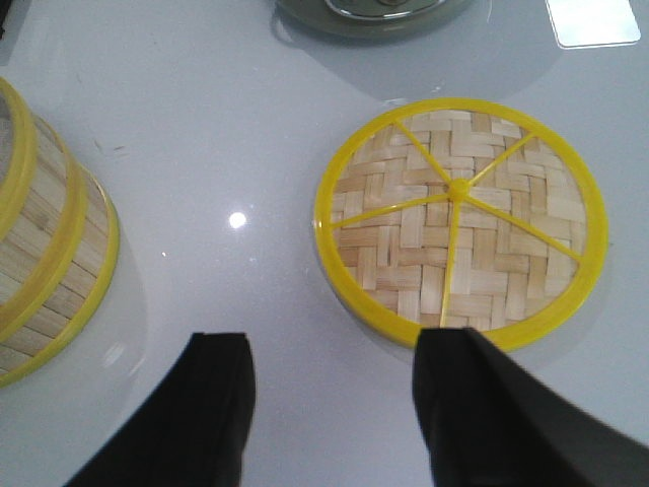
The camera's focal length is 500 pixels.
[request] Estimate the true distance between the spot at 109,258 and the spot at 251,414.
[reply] around 33.3cm
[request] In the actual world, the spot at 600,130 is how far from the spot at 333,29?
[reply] around 25.6cm
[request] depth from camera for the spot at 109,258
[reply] around 40.5cm
